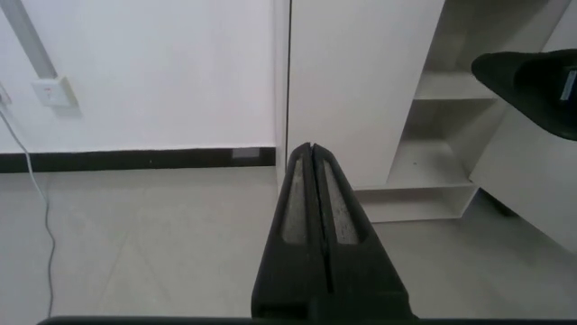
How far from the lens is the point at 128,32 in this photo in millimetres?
589

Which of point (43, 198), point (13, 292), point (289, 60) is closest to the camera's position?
point (289, 60)

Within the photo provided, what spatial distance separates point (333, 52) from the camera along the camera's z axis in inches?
16.70

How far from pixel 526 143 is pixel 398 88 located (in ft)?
0.852

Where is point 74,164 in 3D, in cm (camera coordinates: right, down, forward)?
(-55.2, 0.2, 74.5)

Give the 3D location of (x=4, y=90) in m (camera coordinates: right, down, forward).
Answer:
(-0.626, -0.161, 0.634)

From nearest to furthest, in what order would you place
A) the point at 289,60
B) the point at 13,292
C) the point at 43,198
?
the point at 289,60, the point at 13,292, the point at 43,198

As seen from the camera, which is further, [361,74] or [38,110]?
[38,110]

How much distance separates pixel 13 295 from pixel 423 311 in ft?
2.549

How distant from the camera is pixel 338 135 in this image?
0.520 meters

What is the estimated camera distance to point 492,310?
55.8 centimetres

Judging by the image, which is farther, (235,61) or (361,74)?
(235,61)

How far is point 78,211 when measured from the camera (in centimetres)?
68.2

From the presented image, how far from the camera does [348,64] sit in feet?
1.439

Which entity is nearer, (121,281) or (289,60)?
(289,60)

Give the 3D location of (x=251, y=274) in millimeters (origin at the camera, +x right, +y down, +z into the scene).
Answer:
(-74, 224, 590)

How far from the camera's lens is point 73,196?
0.712 metres

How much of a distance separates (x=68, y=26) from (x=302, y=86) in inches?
19.70

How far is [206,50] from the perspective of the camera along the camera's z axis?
622 mm

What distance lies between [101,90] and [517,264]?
1.013 meters

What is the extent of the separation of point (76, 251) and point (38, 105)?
1.134 feet

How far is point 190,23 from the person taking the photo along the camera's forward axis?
59.1 cm

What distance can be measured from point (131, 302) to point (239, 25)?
1.911 feet
